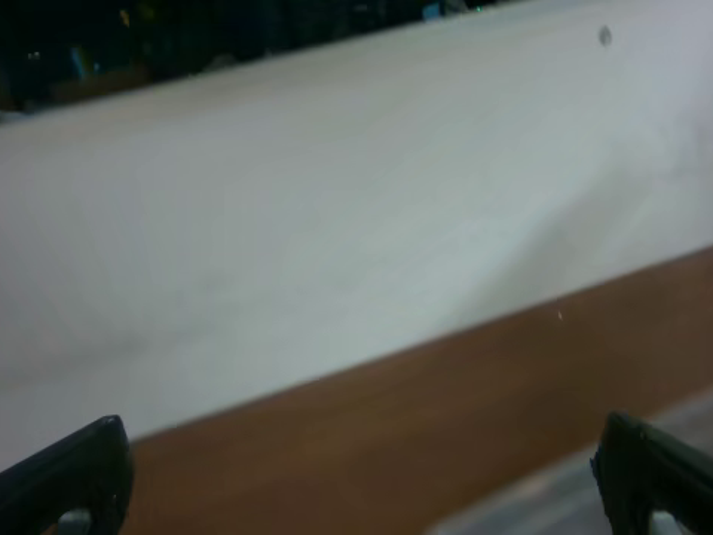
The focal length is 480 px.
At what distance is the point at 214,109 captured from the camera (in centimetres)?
50.9

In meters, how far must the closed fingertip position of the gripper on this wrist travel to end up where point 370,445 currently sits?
0.45

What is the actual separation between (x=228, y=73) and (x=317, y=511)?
444 mm

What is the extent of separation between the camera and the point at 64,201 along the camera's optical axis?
0.50 metres

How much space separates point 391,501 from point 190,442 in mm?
271

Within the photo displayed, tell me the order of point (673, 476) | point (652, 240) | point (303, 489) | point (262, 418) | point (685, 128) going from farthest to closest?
point (652, 240) > point (685, 128) > point (262, 418) > point (303, 489) > point (673, 476)

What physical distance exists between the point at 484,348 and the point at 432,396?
0.11m

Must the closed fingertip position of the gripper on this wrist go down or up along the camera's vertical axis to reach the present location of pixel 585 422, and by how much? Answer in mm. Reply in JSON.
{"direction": "down", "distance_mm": 121}

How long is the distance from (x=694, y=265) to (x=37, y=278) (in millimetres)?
852

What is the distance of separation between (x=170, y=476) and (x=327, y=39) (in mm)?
509

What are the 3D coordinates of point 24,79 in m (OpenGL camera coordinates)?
(-0.323, 0.183, -0.474)

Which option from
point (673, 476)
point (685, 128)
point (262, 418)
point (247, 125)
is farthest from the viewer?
point (685, 128)

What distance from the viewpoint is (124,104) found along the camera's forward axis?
49.0cm

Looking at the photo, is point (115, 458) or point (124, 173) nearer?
point (115, 458)

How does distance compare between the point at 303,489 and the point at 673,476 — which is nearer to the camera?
the point at 673,476

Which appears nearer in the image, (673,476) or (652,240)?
(673,476)

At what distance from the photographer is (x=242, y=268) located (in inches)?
22.43

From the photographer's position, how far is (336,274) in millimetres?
600

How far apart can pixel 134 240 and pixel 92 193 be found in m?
0.06

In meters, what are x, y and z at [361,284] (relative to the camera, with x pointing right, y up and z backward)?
(0.007, -0.022, -0.612)

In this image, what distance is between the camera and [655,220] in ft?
2.25

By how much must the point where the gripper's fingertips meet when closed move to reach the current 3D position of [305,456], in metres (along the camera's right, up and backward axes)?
(-0.056, -0.170, -0.424)

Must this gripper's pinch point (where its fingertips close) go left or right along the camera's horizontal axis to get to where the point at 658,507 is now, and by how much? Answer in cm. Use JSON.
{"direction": "right", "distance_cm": 4.8}

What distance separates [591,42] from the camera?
0.57m

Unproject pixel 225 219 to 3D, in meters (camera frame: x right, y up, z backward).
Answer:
(-0.147, 0.054, -0.547)

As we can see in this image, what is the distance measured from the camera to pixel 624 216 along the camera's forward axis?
67.0 centimetres

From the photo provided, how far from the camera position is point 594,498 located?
0.33 m
